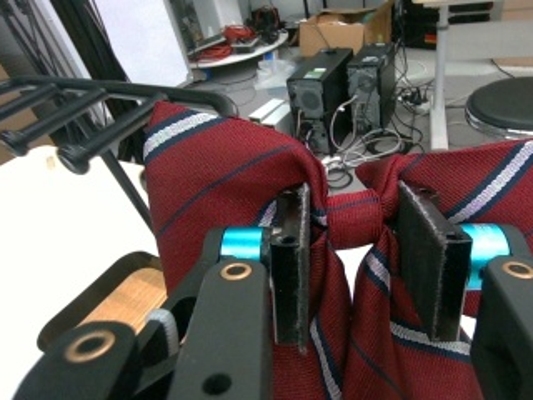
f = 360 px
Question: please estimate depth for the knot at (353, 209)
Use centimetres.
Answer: 9.8 centimetres

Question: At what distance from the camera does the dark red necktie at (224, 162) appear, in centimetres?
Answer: 9.7 centimetres

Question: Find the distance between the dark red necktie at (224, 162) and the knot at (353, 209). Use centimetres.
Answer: 3.7 centimetres

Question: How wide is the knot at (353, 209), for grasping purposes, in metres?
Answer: 0.014 metres

